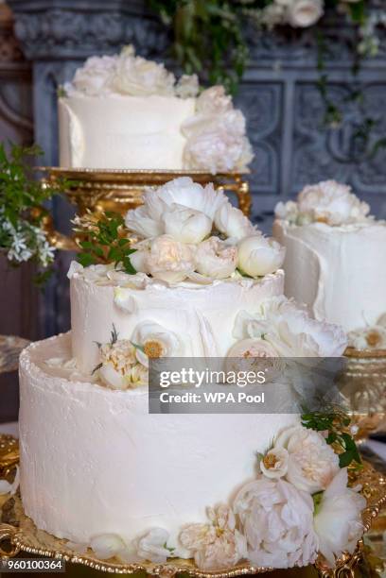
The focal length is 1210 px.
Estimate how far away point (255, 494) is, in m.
1.461
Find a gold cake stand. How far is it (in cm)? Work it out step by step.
Location: (125, 191)
Endpoints: (43, 185), (246, 181)
Size in the image = √((246 - 43)² + (185 - 181)²) = 203 px
Real size ≈ 35.8 cm
Depth = focal length × real size / size in the image = 1210 × 35.8 / 203 = 213.4 cm
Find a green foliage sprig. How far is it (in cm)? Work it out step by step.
Location: (104, 241)
Endpoints: (78, 216), (135, 272)
Size in the image = √((135 - 78)² + (272 - 216)²) = 80 px
Real size ≈ 10.4 cm
Depth = focal length × real size / size in the image = 1210 × 10.4 / 80 = 157.3 cm
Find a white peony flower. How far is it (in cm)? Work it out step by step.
Location: (290, 330)
Endpoints: (237, 315), (346, 345)
Size in the image = √((346 - 237)² + (345 - 315)²) = 113 px
Real size ≈ 14.0 cm
Depth = focal length × real size / size in the image = 1210 × 14.0 / 113 = 149.9 cm
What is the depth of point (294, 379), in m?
1.517
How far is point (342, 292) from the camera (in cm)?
195.3
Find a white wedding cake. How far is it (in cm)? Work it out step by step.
Location: (176, 453)
Endpoints: (159, 190), (201, 567)
Size in the image = √((201 - 159)² + (567 - 190)²) = 379 px
Real size ≈ 47.1 cm
Depth = focal length × real size / size in the image = 1210 × 47.1 / 379 = 150.4 cm
